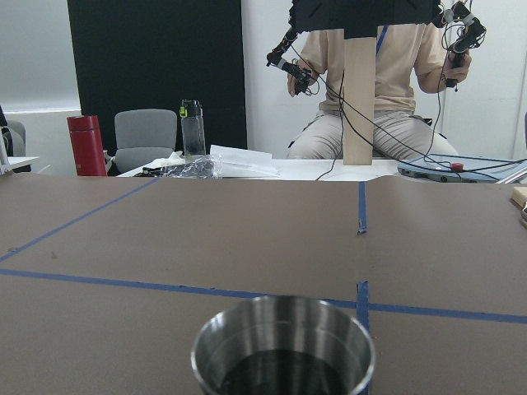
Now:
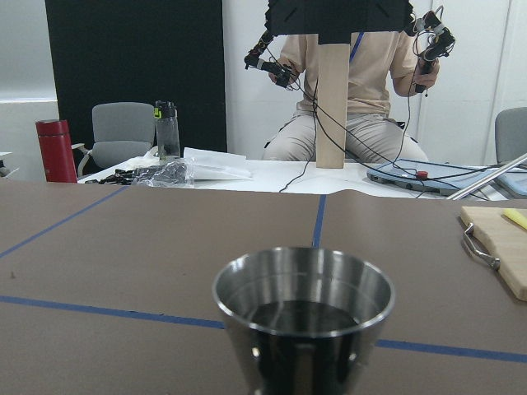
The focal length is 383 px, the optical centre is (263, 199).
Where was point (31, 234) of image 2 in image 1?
[68, 220]
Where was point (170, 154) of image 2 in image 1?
[196, 153]
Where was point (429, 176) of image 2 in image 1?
[465, 168]
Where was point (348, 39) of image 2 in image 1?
[375, 33]
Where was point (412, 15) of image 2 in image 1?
[439, 6]
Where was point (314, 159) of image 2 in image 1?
[340, 156]
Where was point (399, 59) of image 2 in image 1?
[424, 55]
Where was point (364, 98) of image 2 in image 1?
[389, 95]
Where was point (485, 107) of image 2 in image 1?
[512, 105]
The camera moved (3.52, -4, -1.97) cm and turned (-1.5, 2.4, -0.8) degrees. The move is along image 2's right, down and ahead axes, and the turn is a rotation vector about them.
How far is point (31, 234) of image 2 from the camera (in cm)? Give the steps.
Match in image 1: (68, 220)
Lens distortion: small
Corrected for the turn = (68, 220) rotated by (1.5, -2.4, 0.8) degrees = (47, 207)
Shift in y = 207 - 234 = -27 px
Pixels from centre = 207 - 199 = 8 px
Depth = (focal length × move down - pixels from centre × move ahead) / shift = (383 × (-4) - 8 × (-1.97)) / (-27) = (-1532 - (-15.76)) / (-27) = -1516.24 / (-27) = 56.2 cm
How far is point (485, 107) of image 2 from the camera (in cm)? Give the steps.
Match in image 1: (512, 105)
Lens distortion: small
Corrected for the turn = (512, 105) rotated by (1.5, -2.4, 0.8) degrees = (493, 100)
Shift in x = 493 - 485 = 8 px, too small to triangulate
Estimated depth ≈ 236.6 cm
